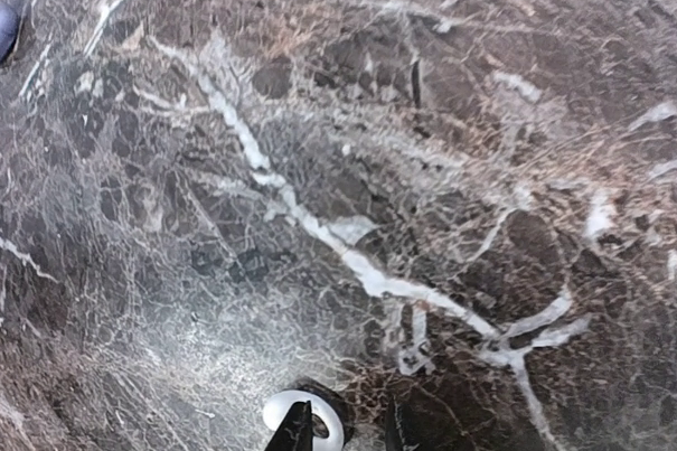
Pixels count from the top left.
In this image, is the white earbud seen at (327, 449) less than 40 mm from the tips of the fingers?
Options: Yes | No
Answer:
Yes
